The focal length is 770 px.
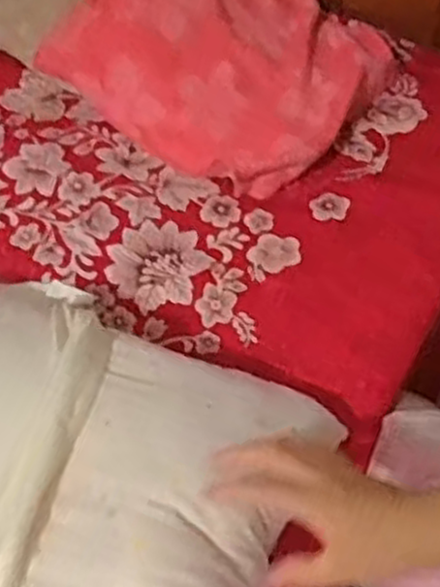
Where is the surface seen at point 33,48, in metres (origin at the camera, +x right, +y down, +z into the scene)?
(-0.230, -0.301, 0.997)

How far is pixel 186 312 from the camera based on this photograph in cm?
78.1

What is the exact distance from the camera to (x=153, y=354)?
634 millimetres

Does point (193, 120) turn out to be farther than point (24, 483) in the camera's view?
Yes

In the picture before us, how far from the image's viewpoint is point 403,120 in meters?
0.895

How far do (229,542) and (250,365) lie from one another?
228 mm

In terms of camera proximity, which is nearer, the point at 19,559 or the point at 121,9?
the point at 19,559

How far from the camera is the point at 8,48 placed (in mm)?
1013

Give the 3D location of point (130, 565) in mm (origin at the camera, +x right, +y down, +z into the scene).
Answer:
(-59, 181, 501)

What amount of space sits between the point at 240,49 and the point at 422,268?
1.092 feet

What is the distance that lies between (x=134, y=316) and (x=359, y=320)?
0.228m

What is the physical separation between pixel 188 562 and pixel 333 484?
0.113m

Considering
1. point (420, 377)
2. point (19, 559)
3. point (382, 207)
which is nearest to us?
point (19, 559)

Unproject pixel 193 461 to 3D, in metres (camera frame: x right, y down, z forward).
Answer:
(-0.019, 0.125, 0.560)

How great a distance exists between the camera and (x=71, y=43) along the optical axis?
3.154ft

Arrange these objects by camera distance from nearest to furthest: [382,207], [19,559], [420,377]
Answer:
1. [19,559]
2. [382,207]
3. [420,377]

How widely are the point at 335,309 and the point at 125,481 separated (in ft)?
1.051

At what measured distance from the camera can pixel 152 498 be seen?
21.10 inches

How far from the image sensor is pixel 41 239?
849 mm

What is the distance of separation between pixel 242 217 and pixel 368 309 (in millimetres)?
172

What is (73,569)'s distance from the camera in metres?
0.499

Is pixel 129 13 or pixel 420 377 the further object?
pixel 420 377

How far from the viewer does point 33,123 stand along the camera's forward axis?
3.088 feet
